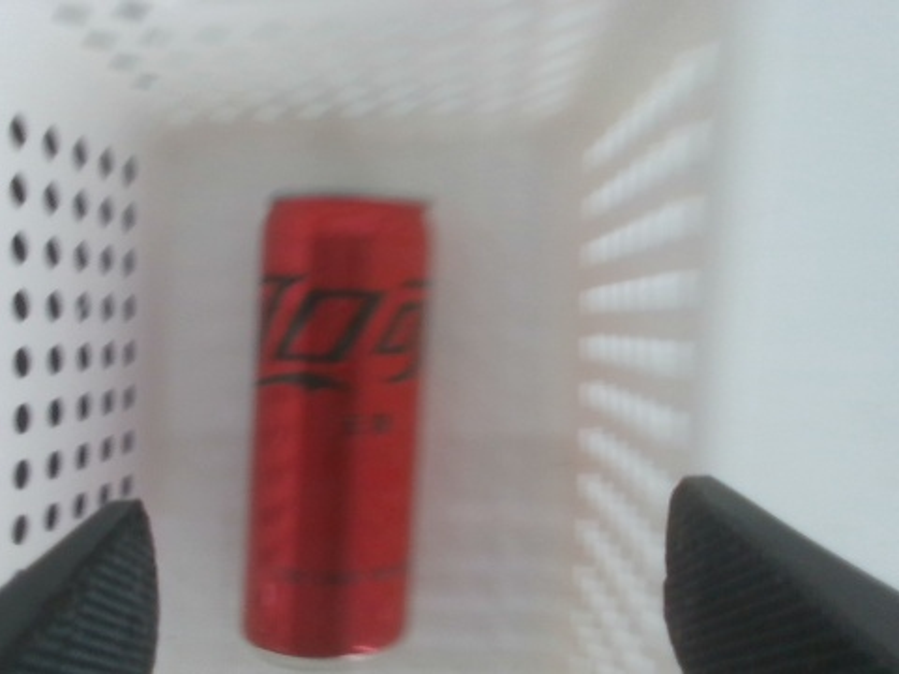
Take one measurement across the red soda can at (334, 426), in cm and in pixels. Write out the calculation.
Physical span ≈ 4.4 cm
Edges: (256, 423), (416, 431)
Apparent span = √((416 − 256)² + (431 − 423)²) = 160 px
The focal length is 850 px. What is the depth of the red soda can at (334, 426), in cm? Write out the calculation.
Depth = focal length × physical span ÷ apparent span = 850 × 4.4 ÷ 160 = 23.4 cm
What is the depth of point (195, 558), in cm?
28.4
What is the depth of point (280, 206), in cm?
22.7
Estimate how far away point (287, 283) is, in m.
0.225
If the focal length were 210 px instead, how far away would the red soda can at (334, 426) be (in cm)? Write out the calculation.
Depth = focal length × physical span ÷ apparent span = 210 × 4.4 ÷ 160 = 5.8 cm
